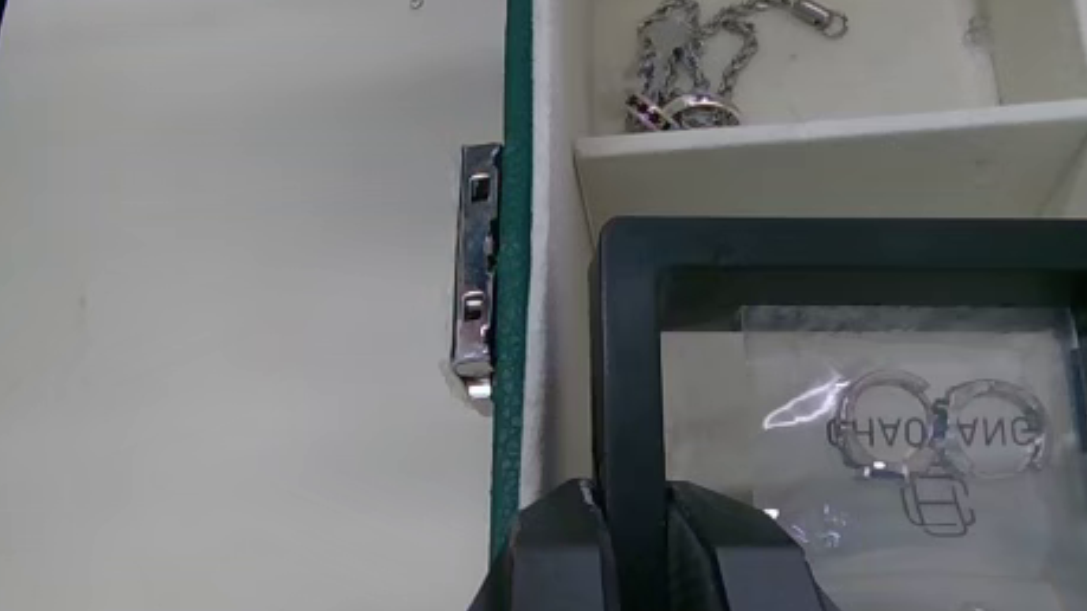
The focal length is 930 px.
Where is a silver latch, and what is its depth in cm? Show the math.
Position in the image: (472, 351)
Edge pixels: (471, 398), (479, 145)
Span in pixels = sqrt((479 - 471)^2 + (398 - 145)^2) = 253 px
Real span: about 3.4 cm
Distance from the camera = focal length * real span / span in pixels = 930 * 3.4 / 253 = 12.5 cm
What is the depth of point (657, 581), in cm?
9.6
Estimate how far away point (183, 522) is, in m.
0.170
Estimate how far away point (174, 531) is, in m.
0.170
